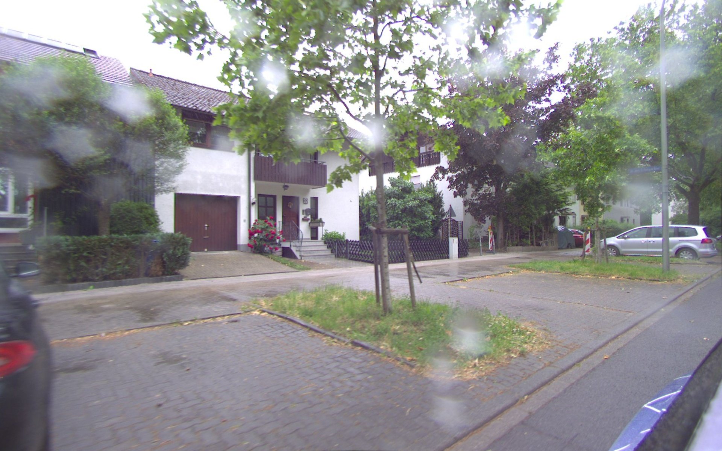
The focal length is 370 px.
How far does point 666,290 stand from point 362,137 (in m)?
8.00

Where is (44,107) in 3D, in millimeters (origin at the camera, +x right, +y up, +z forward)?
(-7155, 2516, 8566)

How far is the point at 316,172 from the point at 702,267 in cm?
1575

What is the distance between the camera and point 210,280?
389 inches

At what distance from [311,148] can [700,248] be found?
18709 millimetres

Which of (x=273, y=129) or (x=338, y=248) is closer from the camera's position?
(x=273, y=129)

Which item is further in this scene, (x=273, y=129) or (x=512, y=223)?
(x=512, y=223)

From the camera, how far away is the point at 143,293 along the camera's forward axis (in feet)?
26.0

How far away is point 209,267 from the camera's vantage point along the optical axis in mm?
11732

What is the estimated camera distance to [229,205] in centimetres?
1508

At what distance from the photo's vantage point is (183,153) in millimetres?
13712

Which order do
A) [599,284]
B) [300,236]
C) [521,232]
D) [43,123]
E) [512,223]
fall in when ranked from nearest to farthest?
[43,123] < [599,284] < [300,236] < [512,223] < [521,232]

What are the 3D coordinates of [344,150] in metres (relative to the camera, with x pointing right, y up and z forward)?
(-0.23, 1.36, 7.51)

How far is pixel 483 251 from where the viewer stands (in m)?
21.7

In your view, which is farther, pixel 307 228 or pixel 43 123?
pixel 307 228

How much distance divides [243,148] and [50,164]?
5856mm

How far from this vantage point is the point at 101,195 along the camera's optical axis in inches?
400

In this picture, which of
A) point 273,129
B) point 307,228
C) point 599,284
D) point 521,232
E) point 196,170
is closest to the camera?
point 273,129

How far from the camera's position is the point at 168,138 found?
10.7m

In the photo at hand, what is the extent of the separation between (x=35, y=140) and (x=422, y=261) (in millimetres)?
12800

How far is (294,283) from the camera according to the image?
30.7 ft

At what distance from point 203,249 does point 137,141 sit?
5443 millimetres

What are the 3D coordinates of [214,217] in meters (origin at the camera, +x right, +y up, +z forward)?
(-5.58, 0.16, 14.68)
